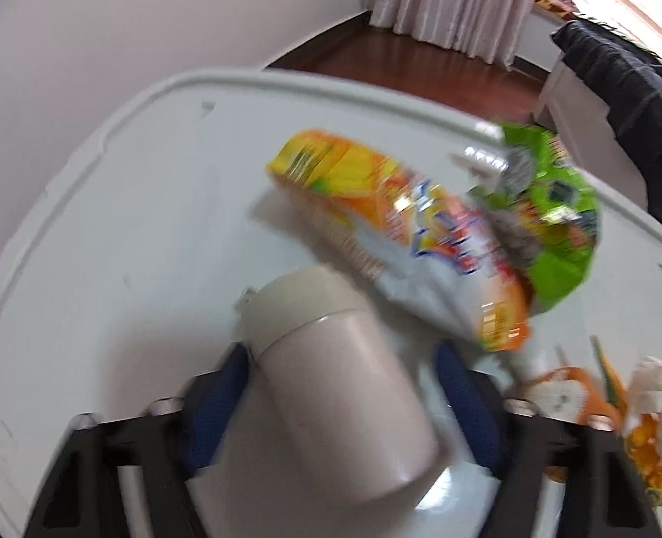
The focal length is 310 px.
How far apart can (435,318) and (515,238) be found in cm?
5.5

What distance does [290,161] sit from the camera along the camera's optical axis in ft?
0.425

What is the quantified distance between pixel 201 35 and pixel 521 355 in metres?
0.799

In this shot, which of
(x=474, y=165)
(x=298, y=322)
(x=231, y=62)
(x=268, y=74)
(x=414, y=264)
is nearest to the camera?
(x=298, y=322)

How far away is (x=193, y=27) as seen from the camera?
0.475m

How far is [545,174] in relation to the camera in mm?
128

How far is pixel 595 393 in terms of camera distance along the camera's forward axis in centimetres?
9.2

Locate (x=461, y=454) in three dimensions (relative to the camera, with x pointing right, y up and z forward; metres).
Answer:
(0.056, -0.082, 0.109)

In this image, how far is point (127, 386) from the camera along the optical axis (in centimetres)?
11.5

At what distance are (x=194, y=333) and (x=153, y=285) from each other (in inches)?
1.47

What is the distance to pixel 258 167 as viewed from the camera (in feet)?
0.609

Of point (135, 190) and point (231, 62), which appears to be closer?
point (135, 190)

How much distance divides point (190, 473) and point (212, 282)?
0.099 meters

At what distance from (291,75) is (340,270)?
7.99 inches

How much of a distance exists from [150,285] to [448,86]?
129.9 centimetres

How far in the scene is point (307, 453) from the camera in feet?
0.267

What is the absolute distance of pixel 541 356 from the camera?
0.120m

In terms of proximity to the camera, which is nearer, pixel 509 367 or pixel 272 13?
pixel 509 367

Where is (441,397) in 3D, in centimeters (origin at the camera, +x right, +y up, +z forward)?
(4.9, -5.7, 12.3)

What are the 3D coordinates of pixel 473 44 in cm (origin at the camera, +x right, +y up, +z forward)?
(73.9, 119.6, 118.2)

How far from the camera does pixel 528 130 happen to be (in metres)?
0.141

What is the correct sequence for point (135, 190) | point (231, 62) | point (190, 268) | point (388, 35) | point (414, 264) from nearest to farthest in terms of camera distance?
1. point (414, 264)
2. point (190, 268)
3. point (135, 190)
4. point (231, 62)
5. point (388, 35)
